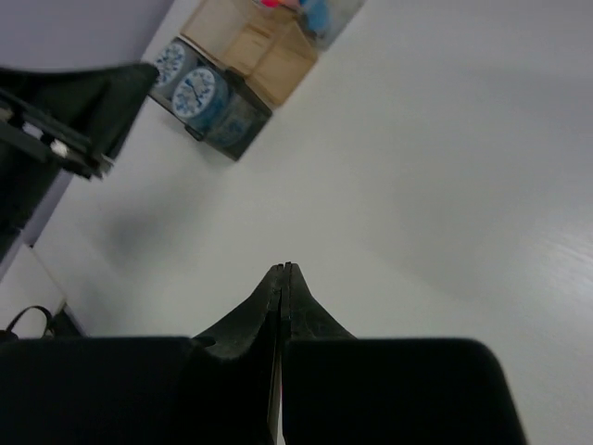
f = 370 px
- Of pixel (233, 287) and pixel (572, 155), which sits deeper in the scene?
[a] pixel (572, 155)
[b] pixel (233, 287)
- [b] pixel (233, 287)
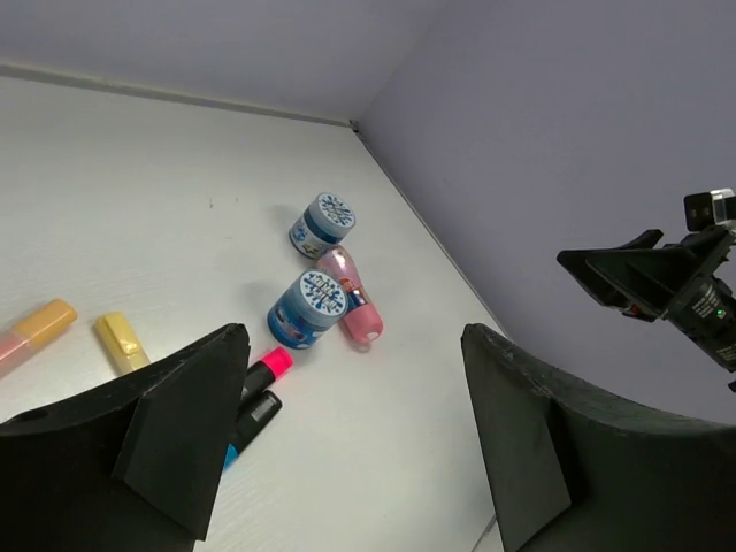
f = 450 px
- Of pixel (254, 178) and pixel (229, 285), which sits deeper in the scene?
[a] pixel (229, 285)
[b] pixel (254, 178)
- [b] pixel (254, 178)
